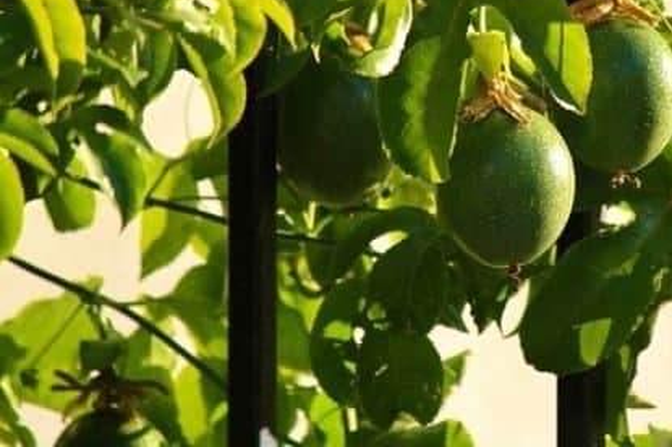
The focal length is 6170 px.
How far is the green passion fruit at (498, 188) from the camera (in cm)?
240.7
